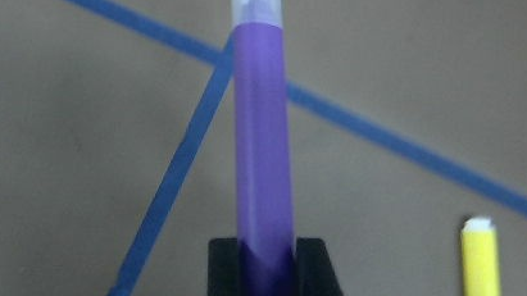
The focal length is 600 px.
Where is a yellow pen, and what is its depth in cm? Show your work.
Location: (480, 249)
Opposite edges: (463, 274), (499, 272)
Size in pixels = sqrt((499 - 463)^2 + (274 - 272)^2) = 36 px
Physical size ≈ 1.9 cm
Depth = focal length * physical size / size in pixels = 600 * 1.9 / 36 = 31.7 cm
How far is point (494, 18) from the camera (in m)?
0.350
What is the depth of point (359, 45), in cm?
33.6
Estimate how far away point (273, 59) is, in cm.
17.1
